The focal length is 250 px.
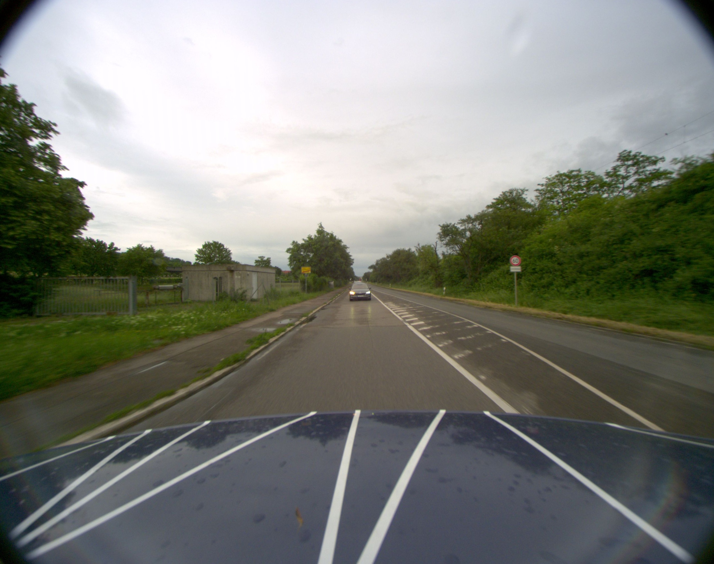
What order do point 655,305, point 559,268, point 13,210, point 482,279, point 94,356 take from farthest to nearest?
point 482,279 > point 559,268 > point 13,210 > point 655,305 > point 94,356

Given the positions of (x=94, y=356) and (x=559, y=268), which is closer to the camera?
(x=94, y=356)

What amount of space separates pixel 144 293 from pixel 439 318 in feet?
60.3

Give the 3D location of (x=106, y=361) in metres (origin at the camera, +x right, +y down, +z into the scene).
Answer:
(-4.81, 1.46, 4.79)

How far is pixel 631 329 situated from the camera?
7450mm

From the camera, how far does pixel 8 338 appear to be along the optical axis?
6396 mm

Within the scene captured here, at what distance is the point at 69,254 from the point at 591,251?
27.3m

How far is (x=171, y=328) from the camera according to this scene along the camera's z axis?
8.74 m

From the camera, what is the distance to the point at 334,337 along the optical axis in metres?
7.74

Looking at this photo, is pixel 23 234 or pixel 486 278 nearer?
pixel 23 234

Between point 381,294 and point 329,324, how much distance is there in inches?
638

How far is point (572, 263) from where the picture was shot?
1462 centimetres

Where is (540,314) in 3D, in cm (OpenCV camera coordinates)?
(807, 131, 1113)

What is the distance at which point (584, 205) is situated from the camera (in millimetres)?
19432

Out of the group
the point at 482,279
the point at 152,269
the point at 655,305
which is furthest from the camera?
the point at 152,269

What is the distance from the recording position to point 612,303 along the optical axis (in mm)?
10310

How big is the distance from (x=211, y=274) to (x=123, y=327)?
14.5 meters

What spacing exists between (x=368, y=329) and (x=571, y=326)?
7080 millimetres

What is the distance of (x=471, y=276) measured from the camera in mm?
25244

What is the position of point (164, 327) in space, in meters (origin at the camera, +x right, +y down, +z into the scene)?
(-6.68, 1.45, 8.65)

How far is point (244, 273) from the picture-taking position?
69.9 ft

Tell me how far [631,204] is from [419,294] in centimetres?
1629

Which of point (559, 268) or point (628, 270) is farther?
point (559, 268)
